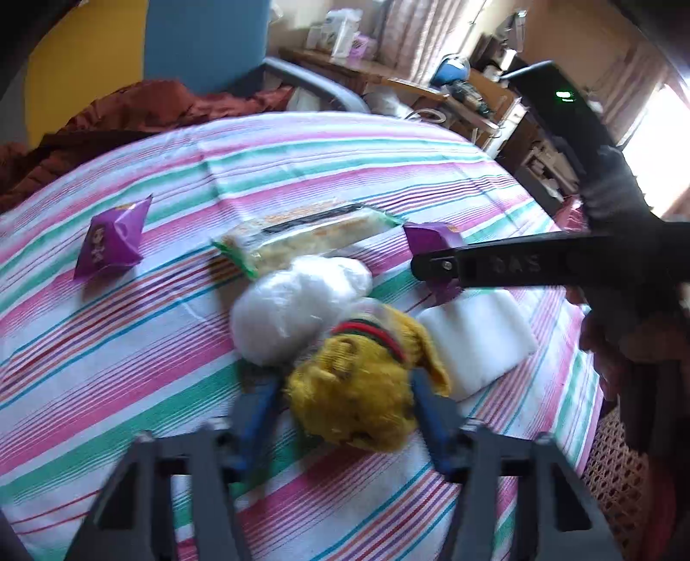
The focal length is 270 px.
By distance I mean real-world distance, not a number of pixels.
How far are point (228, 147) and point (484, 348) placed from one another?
0.921ft

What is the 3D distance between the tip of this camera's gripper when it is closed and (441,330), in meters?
0.062

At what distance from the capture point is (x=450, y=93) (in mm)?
1124

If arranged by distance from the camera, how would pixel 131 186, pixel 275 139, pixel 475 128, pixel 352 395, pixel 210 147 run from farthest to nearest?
pixel 475 128 → pixel 275 139 → pixel 210 147 → pixel 131 186 → pixel 352 395

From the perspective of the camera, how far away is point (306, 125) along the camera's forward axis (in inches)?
10.95

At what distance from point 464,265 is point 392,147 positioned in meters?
0.276

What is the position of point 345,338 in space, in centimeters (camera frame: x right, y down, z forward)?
(0.1, 1.3, 9.7)

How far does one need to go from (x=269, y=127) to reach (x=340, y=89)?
1.147 ft

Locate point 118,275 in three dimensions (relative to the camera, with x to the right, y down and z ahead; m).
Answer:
(-0.142, -0.017, 0.122)

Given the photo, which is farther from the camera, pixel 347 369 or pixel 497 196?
pixel 497 196

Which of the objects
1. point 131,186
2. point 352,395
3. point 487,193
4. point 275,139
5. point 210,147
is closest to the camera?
point 352,395

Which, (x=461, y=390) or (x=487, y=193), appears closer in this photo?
(x=461, y=390)

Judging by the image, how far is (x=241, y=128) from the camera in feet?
0.791

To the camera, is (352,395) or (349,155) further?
(349,155)

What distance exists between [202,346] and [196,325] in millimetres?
13

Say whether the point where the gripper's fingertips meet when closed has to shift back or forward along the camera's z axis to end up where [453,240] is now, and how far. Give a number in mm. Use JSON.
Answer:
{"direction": "forward", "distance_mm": 34}

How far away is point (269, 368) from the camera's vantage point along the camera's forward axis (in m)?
0.114

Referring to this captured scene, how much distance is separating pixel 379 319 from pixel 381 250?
10.0 centimetres

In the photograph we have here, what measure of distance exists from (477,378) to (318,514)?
0.111 meters

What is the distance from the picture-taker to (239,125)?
0.801ft

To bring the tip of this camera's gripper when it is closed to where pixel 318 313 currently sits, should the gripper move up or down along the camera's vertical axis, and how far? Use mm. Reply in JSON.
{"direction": "up", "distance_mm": 30}

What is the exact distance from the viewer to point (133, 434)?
8.6 centimetres

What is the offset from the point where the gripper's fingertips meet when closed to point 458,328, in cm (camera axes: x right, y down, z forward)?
(6.9, -1.9, 1.7)

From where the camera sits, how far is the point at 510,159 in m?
1.820

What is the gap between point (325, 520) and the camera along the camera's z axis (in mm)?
92

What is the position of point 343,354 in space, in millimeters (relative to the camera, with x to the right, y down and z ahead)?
(0, 19, 93)

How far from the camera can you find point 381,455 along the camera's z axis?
0.117 meters
